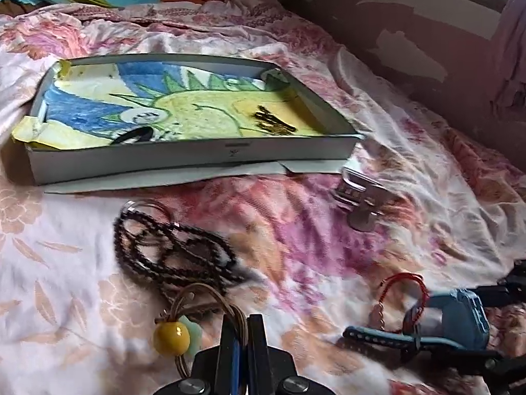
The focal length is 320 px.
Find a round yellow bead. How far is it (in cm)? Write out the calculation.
Pixel: (170, 339)
Endpoints: (152, 339), (190, 339)
Size in the image = 190 - 152 = 38 px
Actual size ≈ 1.7 cm
Depth = focal length · actual size / size in the image = 320 · 1.7 / 38 = 14.3 cm
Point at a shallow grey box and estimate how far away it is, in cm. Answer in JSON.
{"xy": [54, 165], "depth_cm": 21.5}
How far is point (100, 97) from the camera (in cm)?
33.9
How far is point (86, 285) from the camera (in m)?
0.185
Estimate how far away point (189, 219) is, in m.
0.260
